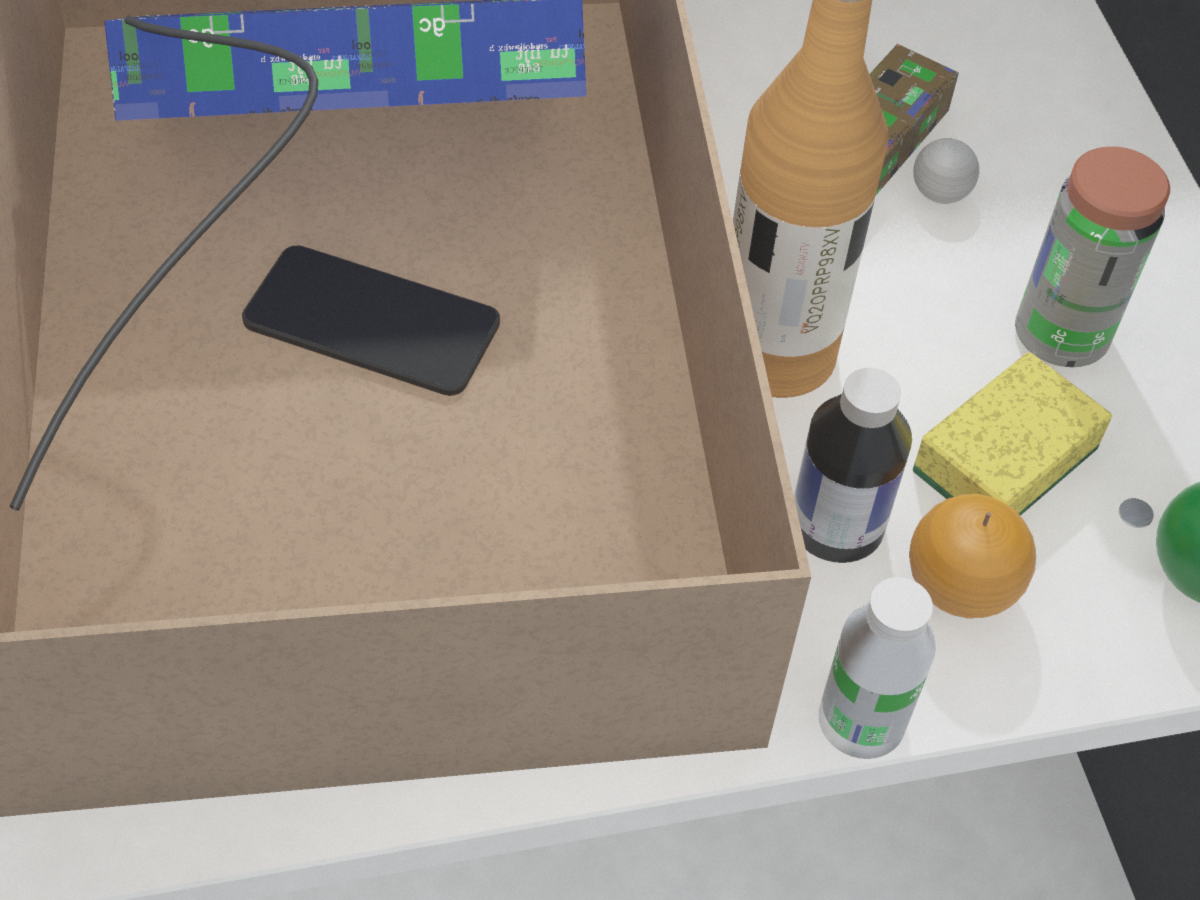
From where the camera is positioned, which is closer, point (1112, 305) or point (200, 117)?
point (1112, 305)

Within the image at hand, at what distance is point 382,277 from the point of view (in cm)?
111.0

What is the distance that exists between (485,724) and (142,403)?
0.320 m

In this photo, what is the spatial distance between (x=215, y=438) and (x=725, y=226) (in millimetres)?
330

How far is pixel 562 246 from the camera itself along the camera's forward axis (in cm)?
114.3

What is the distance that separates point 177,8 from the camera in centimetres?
124.3

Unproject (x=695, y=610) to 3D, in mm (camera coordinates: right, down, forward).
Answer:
(44, 74, 817)

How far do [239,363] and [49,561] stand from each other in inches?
6.64

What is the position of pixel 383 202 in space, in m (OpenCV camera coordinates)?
(-0.141, -0.161, 1.160)

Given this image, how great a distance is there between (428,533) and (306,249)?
225 mm

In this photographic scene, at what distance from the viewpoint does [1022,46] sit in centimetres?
128.0

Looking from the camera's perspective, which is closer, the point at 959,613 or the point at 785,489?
the point at 785,489

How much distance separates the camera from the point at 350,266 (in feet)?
3.657

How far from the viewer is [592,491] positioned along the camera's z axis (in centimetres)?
103.1

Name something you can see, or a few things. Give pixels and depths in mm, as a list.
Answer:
- coin (1136, 513): 1039 mm
- box (350, 58): 1037 mm

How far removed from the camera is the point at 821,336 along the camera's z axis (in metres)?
1.041

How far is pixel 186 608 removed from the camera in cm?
97.4

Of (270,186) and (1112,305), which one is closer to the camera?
(1112,305)
